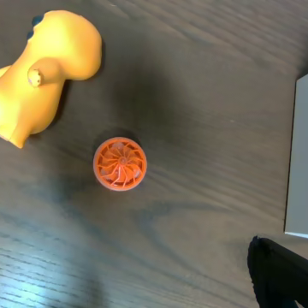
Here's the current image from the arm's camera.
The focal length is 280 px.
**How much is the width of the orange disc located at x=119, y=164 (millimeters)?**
51

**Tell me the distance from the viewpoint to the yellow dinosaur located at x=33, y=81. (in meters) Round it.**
0.21

